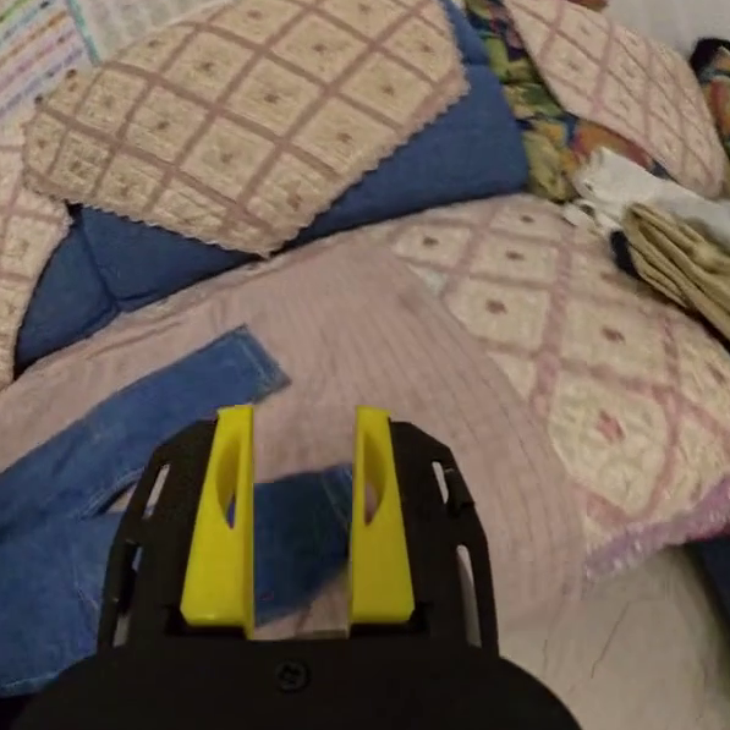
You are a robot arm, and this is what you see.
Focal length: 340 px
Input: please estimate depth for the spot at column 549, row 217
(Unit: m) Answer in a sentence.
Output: The depth is 0.78 meters.
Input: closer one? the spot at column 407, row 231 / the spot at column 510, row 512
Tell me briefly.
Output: Looks like the spot at column 510, row 512.
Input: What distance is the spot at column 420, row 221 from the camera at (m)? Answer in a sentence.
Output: I'd estimate 0.83 meters.
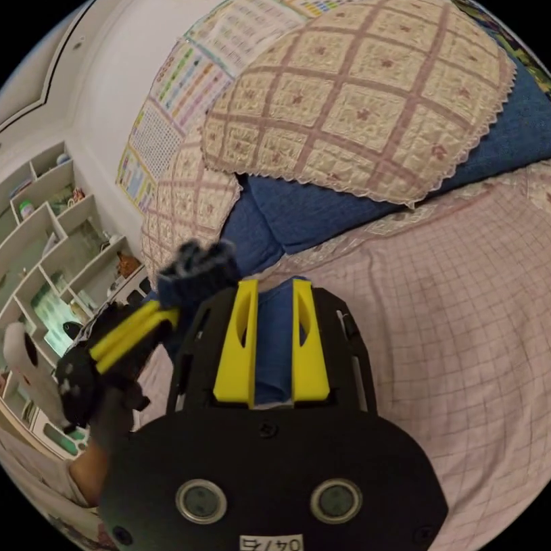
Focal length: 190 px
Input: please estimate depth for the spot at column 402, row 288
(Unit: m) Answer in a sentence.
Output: The depth is 0.27 meters.
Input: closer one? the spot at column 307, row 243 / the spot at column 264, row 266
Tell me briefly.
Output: Looks like the spot at column 307, row 243.
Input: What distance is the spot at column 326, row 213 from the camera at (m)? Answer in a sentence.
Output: I'd estimate 0.49 meters.
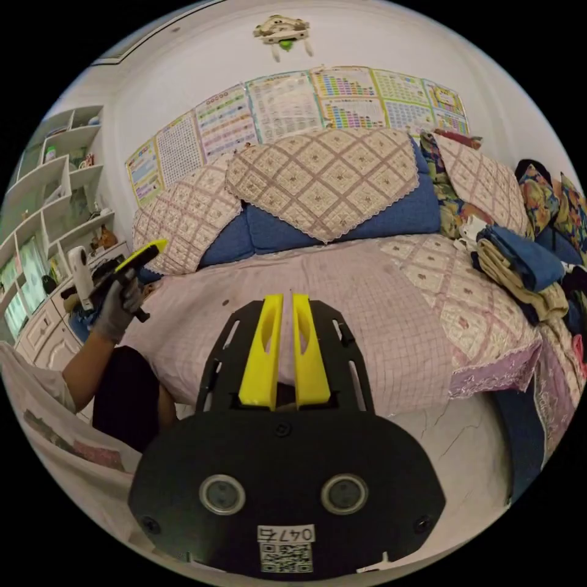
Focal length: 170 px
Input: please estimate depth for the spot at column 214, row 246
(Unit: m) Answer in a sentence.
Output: The depth is 1.00 meters.
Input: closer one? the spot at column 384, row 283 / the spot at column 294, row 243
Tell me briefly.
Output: Looks like the spot at column 384, row 283.
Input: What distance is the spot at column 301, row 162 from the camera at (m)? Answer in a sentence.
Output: I'd estimate 0.80 meters.
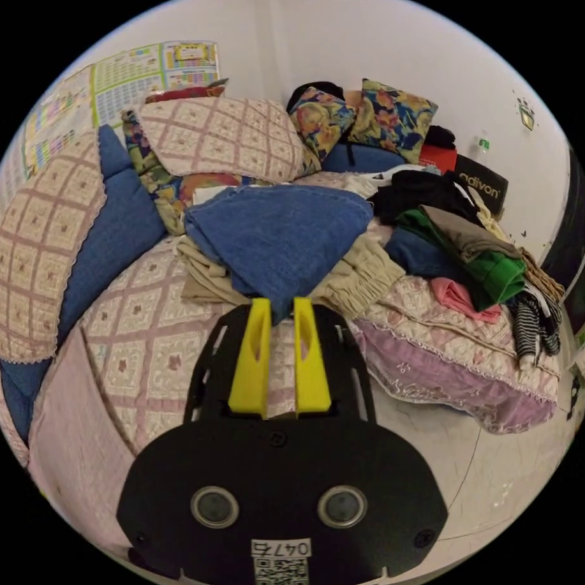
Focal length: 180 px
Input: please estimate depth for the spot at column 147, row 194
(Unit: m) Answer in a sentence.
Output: The depth is 0.66 meters.
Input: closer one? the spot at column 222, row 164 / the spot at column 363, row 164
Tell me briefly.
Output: Looks like the spot at column 222, row 164.
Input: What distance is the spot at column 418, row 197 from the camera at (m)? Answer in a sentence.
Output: I'd estimate 0.61 meters.
